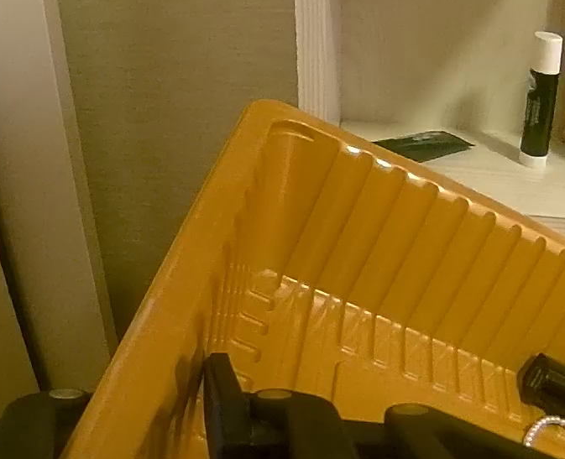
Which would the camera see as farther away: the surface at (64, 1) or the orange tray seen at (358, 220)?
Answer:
I think the surface at (64, 1).
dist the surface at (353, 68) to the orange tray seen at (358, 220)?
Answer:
Somewhere around 13.3 centimetres.
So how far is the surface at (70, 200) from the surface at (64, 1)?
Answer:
About 13.7 centimetres, straight-line.
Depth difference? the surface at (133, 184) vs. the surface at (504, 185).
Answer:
by 12.9 centimetres
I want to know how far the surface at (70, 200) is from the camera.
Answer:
Looks like 41.0 centimetres.
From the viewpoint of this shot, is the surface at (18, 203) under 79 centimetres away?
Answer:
Yes
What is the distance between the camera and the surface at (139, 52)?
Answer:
Its depth is about 38.6 centimetres.
